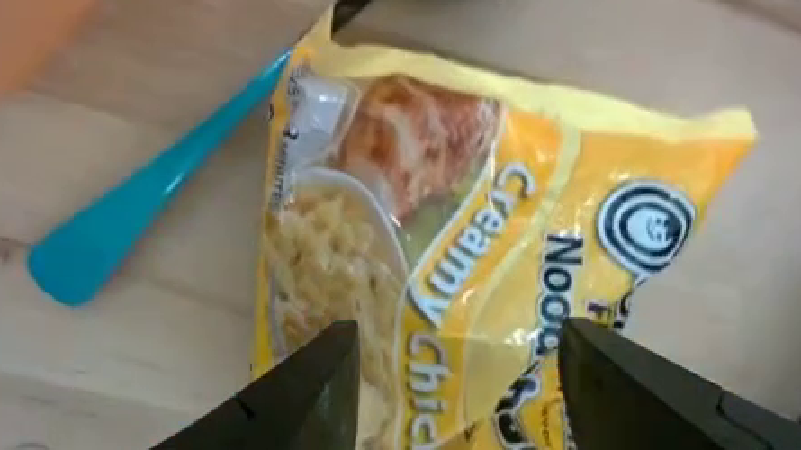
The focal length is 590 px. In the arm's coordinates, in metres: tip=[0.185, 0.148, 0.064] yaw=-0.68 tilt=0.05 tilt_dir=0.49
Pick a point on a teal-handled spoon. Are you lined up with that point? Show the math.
Teal-handled spoon: at (150, 184)
Where the gripper would land: (467, 313)
Offset right in the picture: about -0.086 m
Offset up in the picture: about 0.018 m
Picture right, in the arm's axes = (cos(yaw), sin(yaw)) = (cos(-0.68), sin(-0.68)) = (0.778, -0.629)
Picture up, in the arm's axes = (-sin(yaw), cos(yaw)) = (0.629, 0.778)
Move = offset right * picture right + offset up * picture up = -0.086 * (0.778, -0.629) + 0.018 * (0.629, 0.778) = (-0.056, 0.068) m
New position = tip + move = (0.185, 0.148) + (-0.056, 0.068) = (0.129, 0.216) m
Length of the move = sqrt((-0.056)^2 + 0.068^2) = 0.088 m
Lined up (within 0.02 m)? 0.088 >= 0.02, so no
